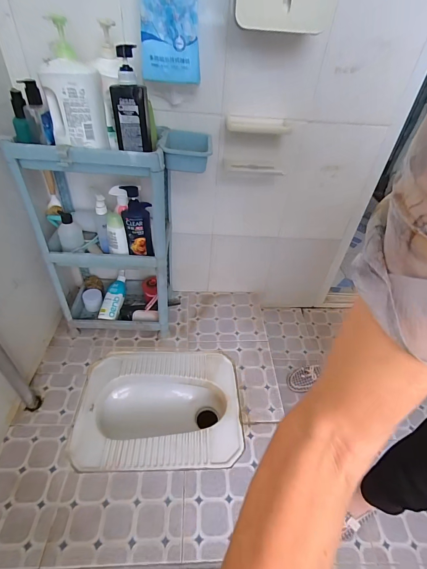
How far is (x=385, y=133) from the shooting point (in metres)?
0.90

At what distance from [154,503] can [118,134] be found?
898 millimetres

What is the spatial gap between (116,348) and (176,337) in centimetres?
21.9

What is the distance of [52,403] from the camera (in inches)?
35.81

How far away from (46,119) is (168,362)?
78.2 cm

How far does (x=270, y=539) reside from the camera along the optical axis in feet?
0.65

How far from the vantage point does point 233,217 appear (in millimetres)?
1080

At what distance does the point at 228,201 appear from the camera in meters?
1.04

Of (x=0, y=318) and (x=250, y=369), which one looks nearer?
(x=0, y=318)

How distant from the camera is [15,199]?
2.745 feet

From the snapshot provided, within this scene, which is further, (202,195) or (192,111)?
(202,195)

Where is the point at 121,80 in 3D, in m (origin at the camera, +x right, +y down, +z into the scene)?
(-0.192, -0.427, 0.619)

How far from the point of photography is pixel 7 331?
877mm

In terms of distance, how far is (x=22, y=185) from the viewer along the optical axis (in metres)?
0.74

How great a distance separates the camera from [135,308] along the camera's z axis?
1.13 m

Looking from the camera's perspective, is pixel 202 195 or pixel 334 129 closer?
pixel 334 129

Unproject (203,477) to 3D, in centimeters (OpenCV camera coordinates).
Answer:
(-2.6, 50.6, 77.7)

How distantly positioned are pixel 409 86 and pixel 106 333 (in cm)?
123.8

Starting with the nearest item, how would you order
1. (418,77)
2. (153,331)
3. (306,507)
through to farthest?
(306,507)
(418,77)
(153,331)

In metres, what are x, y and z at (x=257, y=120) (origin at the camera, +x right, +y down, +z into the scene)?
(0.126, -0.472, 0.852)

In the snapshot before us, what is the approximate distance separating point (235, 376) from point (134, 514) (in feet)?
1.52

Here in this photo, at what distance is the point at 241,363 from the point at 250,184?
2.023 feet

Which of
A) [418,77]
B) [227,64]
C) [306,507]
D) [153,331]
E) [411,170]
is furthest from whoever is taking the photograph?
[153,331]
